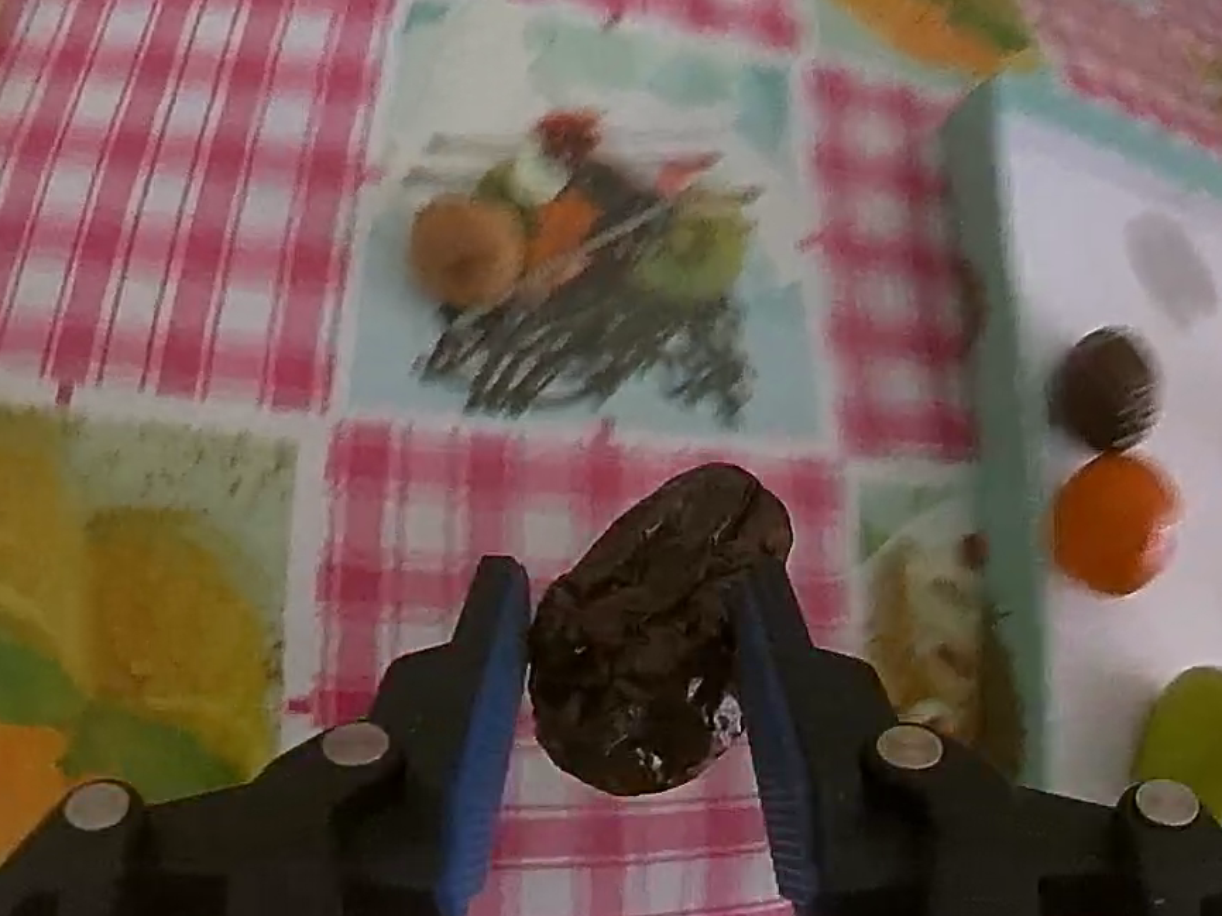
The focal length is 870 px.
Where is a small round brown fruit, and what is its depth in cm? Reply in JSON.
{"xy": [467, 247], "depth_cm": 18.3}
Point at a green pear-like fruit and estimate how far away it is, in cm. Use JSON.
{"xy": [1205, 731], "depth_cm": 18.6}
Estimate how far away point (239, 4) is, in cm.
20.5
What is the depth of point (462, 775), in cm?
7.4
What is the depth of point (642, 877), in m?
0.16
